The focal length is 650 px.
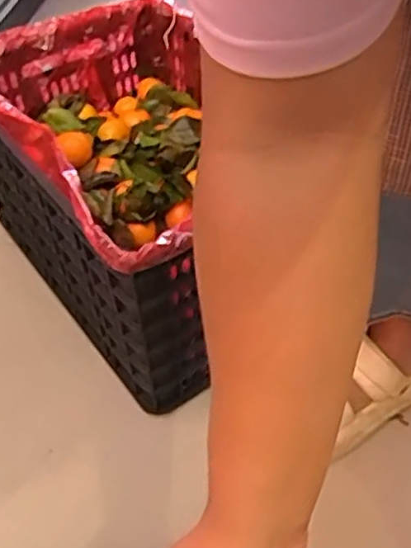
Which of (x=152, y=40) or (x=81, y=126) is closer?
(x=81, y=126)

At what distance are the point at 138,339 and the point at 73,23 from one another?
48.1 centimetres

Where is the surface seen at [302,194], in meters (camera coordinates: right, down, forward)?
(0.044, -0.036, 0.291)

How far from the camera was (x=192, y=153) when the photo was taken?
85.5 centimetres

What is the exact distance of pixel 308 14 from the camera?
0.764ft

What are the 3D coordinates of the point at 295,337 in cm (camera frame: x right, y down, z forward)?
(4.3, 3.0, 31.0)

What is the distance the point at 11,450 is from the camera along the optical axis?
0.778 meters

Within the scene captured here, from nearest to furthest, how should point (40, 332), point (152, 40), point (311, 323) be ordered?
point (311, 323) → point (40, 332) → point (152, 40)

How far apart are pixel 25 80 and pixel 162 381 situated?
0.469m

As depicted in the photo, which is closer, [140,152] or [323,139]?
[323,139]

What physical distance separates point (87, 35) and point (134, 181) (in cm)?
26.0

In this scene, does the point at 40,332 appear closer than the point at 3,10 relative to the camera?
Yes

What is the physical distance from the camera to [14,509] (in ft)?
2.383

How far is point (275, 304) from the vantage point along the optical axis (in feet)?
0.990

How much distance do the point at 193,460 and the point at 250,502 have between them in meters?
0.414

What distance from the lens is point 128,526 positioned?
70.4cm

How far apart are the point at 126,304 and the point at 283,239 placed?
0.386 metres

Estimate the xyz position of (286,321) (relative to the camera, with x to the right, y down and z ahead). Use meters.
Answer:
(0.038, 0.022, 0.306)

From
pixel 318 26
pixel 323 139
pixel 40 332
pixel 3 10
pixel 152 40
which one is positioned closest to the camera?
pixel 318 26

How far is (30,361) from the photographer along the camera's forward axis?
2.784ft

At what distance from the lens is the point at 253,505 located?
342mm

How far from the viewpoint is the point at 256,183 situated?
0.287 m

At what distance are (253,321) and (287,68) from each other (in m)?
0.120
